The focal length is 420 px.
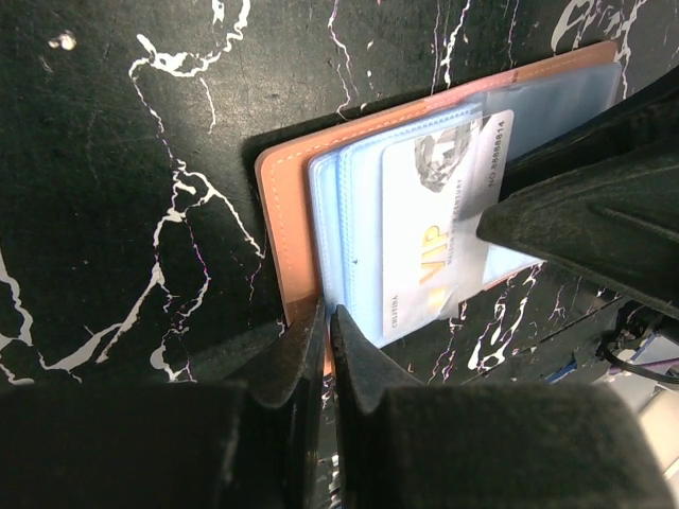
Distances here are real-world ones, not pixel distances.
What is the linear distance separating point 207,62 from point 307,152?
0.034 metres

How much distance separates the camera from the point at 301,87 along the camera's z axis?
4.40 inches

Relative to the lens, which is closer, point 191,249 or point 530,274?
point 191,249

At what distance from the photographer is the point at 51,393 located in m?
0.033

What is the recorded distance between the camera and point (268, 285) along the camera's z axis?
14.2 cm

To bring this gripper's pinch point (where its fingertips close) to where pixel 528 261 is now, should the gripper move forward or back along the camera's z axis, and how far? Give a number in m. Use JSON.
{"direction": "forward", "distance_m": 0.059}

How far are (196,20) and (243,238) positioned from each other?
5.9 centimetres

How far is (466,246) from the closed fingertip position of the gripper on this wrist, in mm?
64

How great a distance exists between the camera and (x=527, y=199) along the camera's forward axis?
0.468 ft

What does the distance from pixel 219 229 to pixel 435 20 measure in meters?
0.089

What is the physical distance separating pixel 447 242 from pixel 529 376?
0.234 meters

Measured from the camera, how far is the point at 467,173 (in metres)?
0.147

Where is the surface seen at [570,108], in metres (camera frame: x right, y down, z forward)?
(0.095, -0.059, 0.164)

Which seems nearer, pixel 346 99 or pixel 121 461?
pixel 121 461

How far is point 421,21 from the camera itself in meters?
0.120

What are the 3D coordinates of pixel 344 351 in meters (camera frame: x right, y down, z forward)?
(0.003, 0.022, 0.097)

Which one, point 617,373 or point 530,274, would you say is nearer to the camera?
point 530,274

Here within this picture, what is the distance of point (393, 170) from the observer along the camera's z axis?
0.129 metres

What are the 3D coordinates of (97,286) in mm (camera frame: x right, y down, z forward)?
(-63, 8, 111)

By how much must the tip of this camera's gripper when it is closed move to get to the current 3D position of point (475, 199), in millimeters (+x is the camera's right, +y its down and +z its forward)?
(56, -41, 7)

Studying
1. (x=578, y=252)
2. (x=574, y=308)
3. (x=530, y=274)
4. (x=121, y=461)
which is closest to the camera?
(x=121, y=461)

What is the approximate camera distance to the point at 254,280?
0.137m

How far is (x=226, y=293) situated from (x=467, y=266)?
101mm

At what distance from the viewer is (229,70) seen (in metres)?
0.100

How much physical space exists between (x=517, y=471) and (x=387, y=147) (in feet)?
0.346

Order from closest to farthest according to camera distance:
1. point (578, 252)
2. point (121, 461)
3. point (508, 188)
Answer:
point (121, 461) → point (578, 252) → point (508, 188)

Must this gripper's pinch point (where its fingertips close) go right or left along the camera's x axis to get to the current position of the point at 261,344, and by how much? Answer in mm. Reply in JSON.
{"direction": "left", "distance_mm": 24}
